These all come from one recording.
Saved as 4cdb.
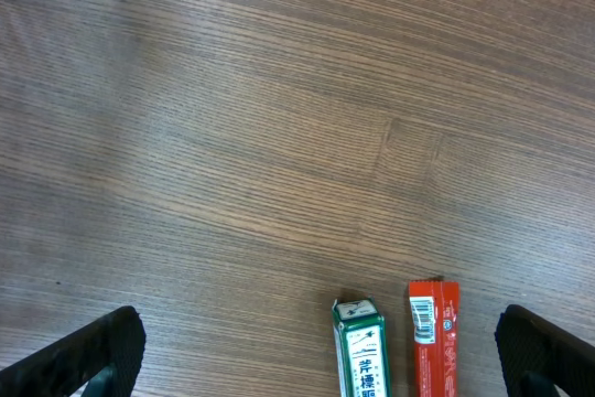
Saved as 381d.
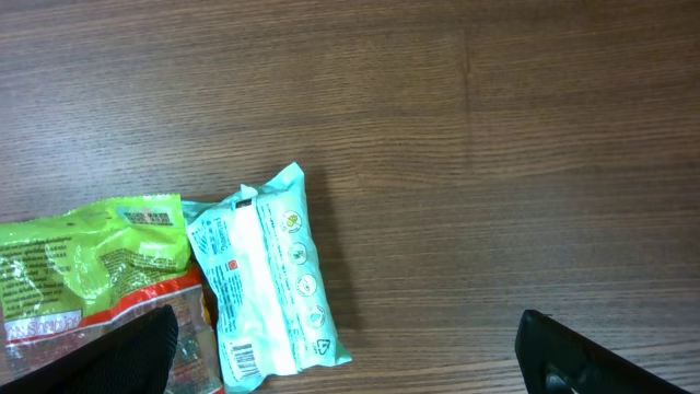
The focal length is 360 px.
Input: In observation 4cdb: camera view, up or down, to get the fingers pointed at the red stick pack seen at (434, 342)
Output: down
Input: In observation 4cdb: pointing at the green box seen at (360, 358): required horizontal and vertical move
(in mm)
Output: right by 25, down by 117
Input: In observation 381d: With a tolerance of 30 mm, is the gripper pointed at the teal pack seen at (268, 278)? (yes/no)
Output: No
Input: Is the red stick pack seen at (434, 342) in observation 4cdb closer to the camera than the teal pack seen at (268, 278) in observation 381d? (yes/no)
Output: No
